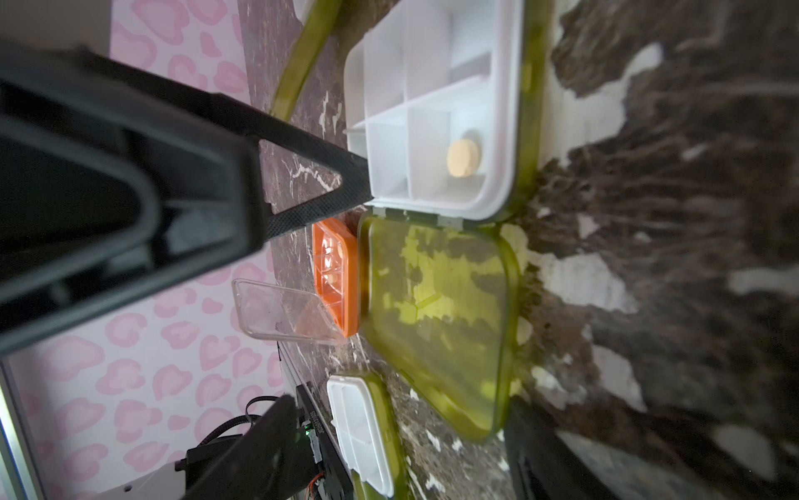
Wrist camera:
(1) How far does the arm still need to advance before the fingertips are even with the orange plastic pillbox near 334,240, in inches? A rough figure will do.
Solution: 4in.
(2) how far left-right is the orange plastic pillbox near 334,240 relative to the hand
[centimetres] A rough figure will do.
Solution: 4cm to the left.
